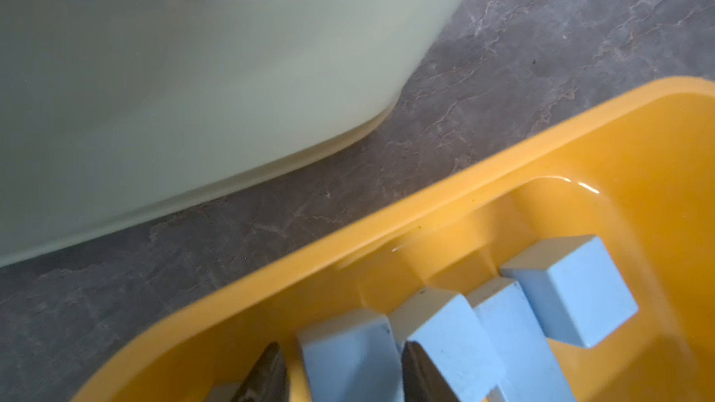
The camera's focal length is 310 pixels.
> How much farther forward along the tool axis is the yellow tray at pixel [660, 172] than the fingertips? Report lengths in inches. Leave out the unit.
2.3
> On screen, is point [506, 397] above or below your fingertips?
Below.
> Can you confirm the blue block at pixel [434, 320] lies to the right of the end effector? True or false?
True.
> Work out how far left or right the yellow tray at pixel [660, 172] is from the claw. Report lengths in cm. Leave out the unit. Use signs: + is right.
+14.0
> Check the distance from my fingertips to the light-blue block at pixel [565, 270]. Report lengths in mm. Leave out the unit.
90
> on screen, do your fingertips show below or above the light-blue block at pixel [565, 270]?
Below.
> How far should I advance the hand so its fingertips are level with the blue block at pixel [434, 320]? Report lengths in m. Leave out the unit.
0.010
